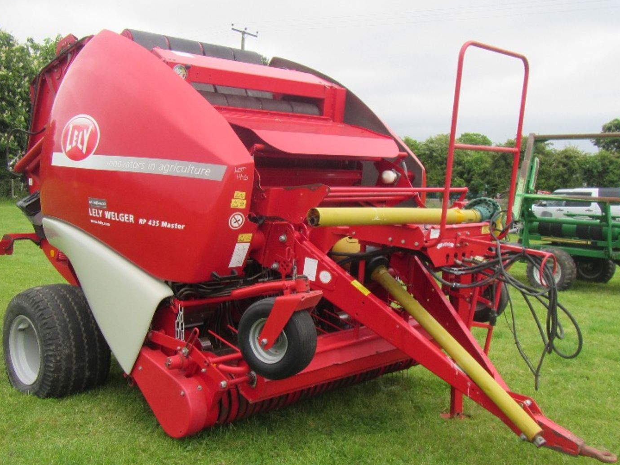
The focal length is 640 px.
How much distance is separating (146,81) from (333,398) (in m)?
2.36

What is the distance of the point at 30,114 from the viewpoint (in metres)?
5.18

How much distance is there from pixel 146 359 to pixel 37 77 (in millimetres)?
2729

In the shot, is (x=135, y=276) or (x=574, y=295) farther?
(x=574, y=295)

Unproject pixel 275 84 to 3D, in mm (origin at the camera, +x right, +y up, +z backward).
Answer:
(-231, 999, -4351)

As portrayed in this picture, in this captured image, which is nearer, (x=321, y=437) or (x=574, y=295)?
(x=321, y=437)

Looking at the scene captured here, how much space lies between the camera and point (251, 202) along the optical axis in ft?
11.7

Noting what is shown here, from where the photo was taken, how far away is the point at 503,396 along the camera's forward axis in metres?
3.19

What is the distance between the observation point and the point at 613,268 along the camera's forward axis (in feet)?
33.6

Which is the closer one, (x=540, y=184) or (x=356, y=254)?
(x=356, y=254)

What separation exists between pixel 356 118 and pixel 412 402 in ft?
6.70

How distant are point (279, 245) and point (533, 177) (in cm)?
811

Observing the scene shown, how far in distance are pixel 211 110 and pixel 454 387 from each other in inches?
75.9

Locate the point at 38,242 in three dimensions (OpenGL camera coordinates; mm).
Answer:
(-2158, -82, -5122)

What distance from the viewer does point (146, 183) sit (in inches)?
138

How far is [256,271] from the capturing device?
3.89m

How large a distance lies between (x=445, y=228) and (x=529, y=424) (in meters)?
1.06

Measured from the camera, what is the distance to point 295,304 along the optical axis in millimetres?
3051

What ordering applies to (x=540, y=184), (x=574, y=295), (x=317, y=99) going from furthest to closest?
(x=540, y=184) > (x=574, y=295) > (x=317, y=99)

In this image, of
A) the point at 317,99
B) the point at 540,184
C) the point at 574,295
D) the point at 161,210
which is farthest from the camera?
the point at 540,184

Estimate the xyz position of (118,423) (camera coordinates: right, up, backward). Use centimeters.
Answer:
(-114, -114, -383)

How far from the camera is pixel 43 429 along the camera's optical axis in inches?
146

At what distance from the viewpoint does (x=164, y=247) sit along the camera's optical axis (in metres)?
3.48
